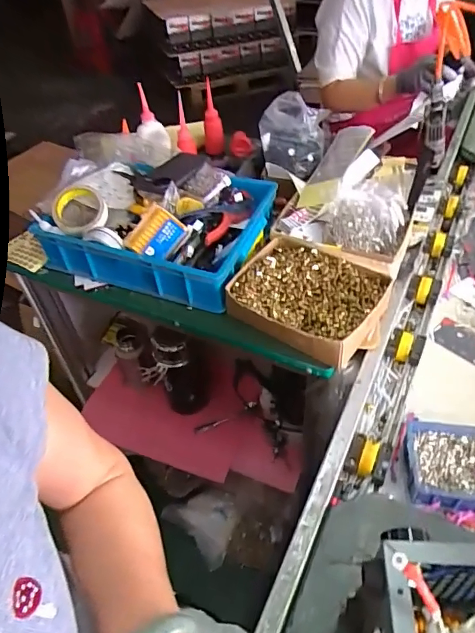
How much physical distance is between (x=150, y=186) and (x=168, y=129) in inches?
16.02

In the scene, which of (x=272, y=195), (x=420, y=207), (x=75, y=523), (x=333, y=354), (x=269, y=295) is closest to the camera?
(x=75, y=523)

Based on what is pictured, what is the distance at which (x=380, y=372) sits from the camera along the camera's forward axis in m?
0.704

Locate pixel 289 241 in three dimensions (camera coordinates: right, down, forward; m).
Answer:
(0.090, -0.129, 0.789)

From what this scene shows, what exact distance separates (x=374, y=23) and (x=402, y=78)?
0.226 m

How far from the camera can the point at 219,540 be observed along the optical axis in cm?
120.2

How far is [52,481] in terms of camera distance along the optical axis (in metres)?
0.368

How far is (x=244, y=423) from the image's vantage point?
104.1 cm

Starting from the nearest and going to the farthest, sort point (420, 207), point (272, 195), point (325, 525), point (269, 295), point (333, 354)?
point (325, 525) < point (333, 354) < point (269, 295) < point (272, 195) < point (420, 207)

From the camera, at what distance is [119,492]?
15.87 inches

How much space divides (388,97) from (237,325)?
0.876 metres

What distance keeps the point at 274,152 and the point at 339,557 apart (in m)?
0.761

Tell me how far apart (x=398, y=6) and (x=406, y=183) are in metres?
0.673

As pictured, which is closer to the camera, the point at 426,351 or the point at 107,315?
the point at 426,351

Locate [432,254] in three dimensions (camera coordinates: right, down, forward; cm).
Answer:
(38.5, -12.3, 90.3)

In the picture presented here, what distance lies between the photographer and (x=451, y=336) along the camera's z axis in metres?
0.792

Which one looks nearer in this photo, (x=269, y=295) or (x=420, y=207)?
(x=269, y=295)

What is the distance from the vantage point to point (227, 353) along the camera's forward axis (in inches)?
39.52

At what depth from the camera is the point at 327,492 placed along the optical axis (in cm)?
53.0

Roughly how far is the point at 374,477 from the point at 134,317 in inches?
32.12

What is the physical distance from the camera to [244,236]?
79.2 centimetres

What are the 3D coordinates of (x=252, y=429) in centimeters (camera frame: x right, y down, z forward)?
(3.4, 25.3, 103.0)

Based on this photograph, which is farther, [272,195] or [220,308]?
[272,195]
